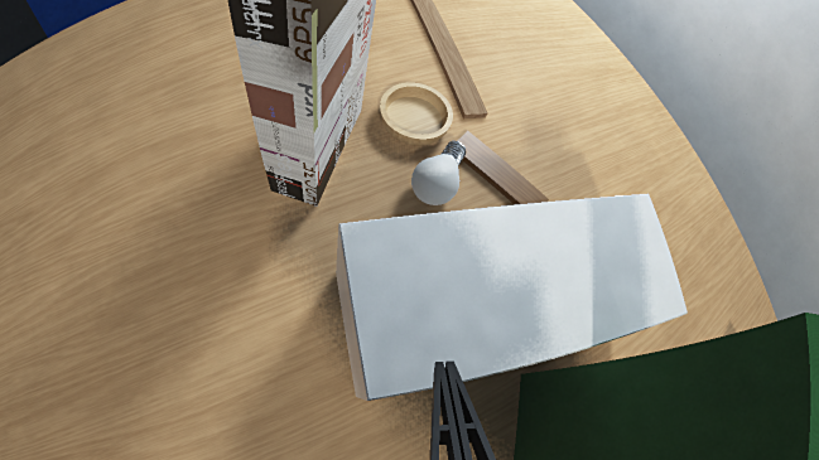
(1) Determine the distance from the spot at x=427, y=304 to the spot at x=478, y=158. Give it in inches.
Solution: 7.0
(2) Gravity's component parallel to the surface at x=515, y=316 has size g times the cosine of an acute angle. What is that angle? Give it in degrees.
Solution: 90
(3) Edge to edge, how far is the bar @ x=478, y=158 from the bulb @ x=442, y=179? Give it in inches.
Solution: 0.3
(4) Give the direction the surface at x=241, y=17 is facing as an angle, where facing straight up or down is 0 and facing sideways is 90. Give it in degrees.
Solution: 90
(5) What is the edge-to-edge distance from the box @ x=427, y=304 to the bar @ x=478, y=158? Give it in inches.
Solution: 0.8
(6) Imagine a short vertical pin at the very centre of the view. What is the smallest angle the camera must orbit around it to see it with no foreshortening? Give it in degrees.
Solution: 65
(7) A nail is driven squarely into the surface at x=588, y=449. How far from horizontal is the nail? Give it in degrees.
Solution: 0
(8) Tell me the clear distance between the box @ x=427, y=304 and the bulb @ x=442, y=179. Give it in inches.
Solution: 1.4
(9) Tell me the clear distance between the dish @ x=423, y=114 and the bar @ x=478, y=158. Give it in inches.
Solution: 0.4
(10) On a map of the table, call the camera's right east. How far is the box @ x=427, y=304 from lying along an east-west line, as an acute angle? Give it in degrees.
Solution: 12
